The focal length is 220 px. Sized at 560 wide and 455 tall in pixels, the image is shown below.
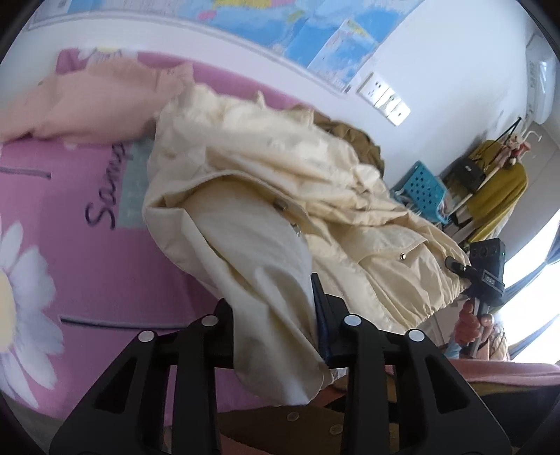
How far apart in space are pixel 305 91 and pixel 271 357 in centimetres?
58.4

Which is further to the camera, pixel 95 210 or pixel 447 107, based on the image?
pixel 447 107

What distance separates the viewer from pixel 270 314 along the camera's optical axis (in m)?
0.082

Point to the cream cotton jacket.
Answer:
(280,196)

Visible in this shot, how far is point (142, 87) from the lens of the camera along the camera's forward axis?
214 mm

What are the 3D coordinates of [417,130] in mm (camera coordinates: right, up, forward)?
(563, 401, 692)

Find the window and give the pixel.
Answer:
[531, 280]

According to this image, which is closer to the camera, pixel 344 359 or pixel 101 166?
pixel 344 359

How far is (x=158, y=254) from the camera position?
17.6cm

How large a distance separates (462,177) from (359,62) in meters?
1.060

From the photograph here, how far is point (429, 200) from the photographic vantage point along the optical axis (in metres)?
0.847

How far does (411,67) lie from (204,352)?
80.8 cm

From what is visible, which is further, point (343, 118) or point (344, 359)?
point (343, 118)

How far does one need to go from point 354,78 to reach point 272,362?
65.1cm

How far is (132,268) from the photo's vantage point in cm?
15.2

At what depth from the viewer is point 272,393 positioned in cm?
6.5

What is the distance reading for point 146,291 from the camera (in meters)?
0.150

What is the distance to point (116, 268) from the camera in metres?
0.142

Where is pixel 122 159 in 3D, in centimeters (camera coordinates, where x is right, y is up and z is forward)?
(-19.1, 8.2, 20.0)

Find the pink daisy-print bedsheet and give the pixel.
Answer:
(44, 224)
